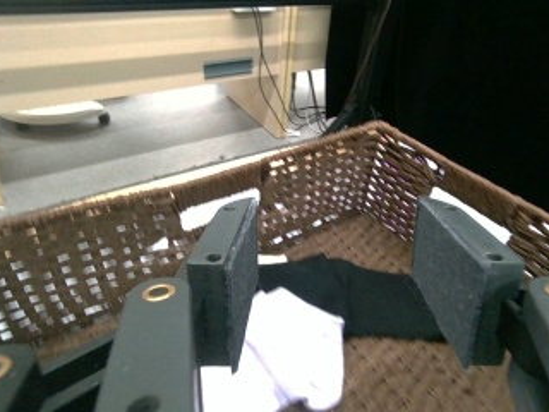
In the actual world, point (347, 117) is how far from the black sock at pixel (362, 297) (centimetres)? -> Estimated: 138.1cm.
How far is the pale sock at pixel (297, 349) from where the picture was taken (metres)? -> 0.281m.
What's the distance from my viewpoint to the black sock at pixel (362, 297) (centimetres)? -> Depth: 34.3cm.
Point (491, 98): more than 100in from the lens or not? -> No
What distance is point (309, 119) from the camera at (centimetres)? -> 197.6cm.
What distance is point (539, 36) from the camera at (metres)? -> Depth: 1.072m.
